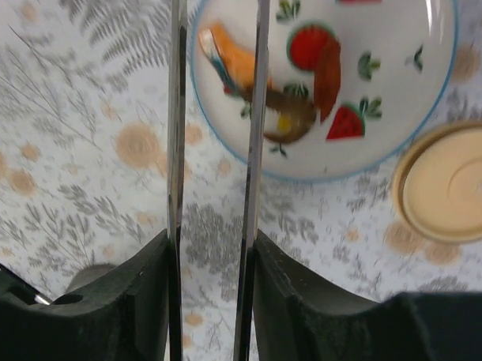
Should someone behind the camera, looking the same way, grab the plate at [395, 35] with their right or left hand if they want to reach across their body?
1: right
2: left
2
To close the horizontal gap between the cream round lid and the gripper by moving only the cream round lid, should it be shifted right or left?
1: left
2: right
1
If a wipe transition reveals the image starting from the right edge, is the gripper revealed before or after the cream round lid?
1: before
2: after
2
